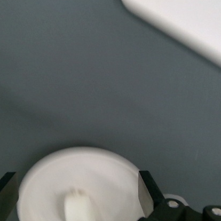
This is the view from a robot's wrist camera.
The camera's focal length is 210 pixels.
### is the camera less than 20 centimetres away from the spot at (x=148, y=16)
A) Yes
B) No
B

### distance the small white bun at (x=79, y=214) and the spot at (x=116, y=48)
A) 25.7 centimetres
B) 17.2 centimetres
C) 11.5 centimetres
D) 7.7 centimetres
A

### distance camera the spot at (x=13, y=101)
A) 133.9 centimetres
B) 290.3 centimetres
C) 61.8 centimetres
D) 28.5 centimetres
D

### If I drew a straight line from the plate at (x=101, y=171) to the spot at (x=13, y=101), how long would it be?
A) 16.5 centimetres
B) 35.2 centimetres
C) 24.1 centimetres
D) 11.3 centimetres
A

### How far does the spot at (x=168, y=153) sit from the spot at (x=218, y=61)?
A) 14.3 centimetres
B) 9.0 centimetres
A

### What's the camera's distance to the spot at (x=218, y=61)?
A) 28.3 centimetres
B) 18.1 centimetres
A

### How far from the camera would you say the small white bun at (x=79, y=214) is?
A) 32.4 centimetres
B) 19.7 centimetres
A

